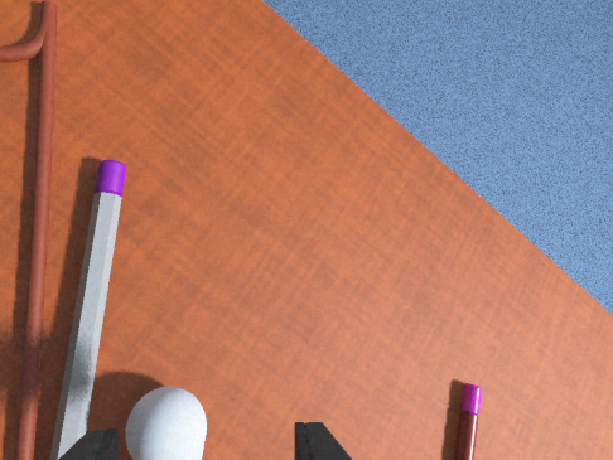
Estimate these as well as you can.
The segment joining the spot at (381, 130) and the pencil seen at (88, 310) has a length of 15.1 centimeters.
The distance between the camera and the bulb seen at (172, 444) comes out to 14.1 centimeters.
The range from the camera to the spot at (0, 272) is 15.0 centimeters.
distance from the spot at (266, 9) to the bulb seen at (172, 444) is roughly 18.1 centimeters
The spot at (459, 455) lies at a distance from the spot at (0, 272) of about 19.5 centimeters.
